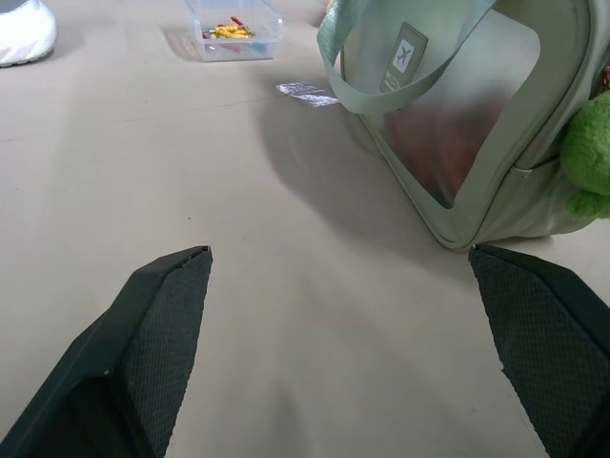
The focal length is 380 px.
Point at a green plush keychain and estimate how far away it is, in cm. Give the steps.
Position in the image: (589, 157)
Edges: (584, 104), (584, 218)
Size in pixels = 218 - 104 = 114 px
True size ≈ 5.2 cm
Depth = focal length × true size / size in pixels = 380 × 5.2 / 114 = 17.3 cm
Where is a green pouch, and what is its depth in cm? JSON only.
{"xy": [477, 143], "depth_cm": 19.6}
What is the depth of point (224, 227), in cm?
22.0
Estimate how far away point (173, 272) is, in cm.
7.8
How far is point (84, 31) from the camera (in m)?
0.43
